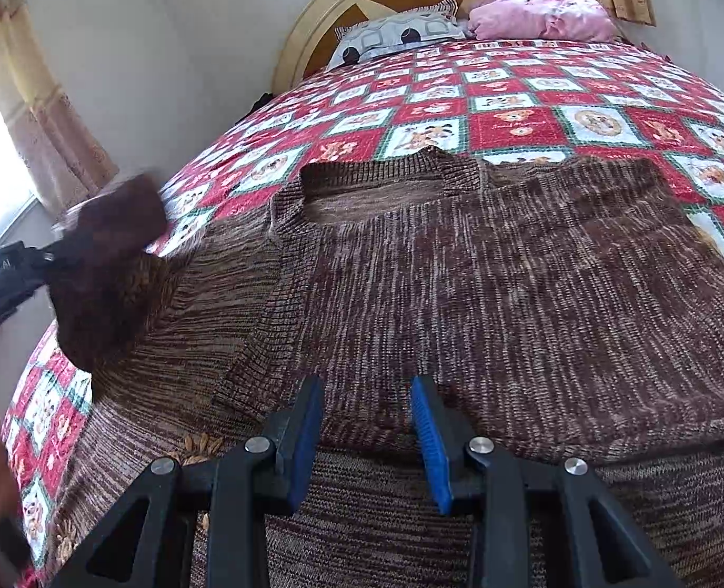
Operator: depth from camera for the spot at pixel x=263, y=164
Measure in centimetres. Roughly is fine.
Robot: Approximately 39 centimetres.
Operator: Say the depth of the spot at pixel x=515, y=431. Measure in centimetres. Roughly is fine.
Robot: I'd estimate 9 centimetres.
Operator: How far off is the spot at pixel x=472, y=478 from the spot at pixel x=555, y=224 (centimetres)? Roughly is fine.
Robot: I get 13 centimetres.
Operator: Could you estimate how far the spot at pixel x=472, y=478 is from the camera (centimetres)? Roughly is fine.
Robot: About 6 centimetres from the camera.
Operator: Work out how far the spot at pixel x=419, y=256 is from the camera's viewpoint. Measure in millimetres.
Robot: The depth is 168 millimetres.
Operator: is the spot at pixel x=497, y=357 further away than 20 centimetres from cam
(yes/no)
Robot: No.
